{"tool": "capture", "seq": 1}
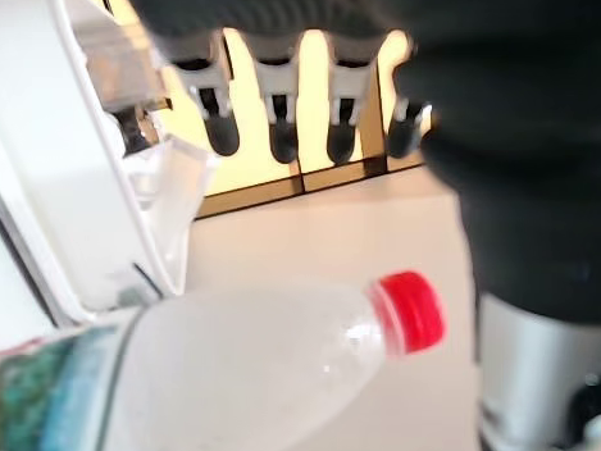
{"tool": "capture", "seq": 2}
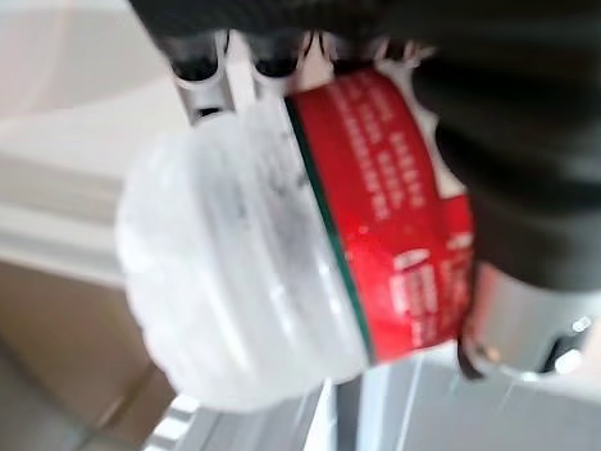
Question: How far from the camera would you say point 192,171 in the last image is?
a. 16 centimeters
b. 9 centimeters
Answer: b. 9 centimeters

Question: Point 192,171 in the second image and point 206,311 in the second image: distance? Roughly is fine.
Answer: 3 centimeters

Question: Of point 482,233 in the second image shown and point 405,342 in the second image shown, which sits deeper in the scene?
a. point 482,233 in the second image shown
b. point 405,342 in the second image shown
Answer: b. point 405,342 in the second image shown

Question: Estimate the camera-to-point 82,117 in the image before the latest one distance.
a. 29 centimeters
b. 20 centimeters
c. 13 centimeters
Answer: a. 29 centimeters

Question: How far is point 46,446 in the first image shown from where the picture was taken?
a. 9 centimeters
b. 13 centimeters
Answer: a. 9 centimeters

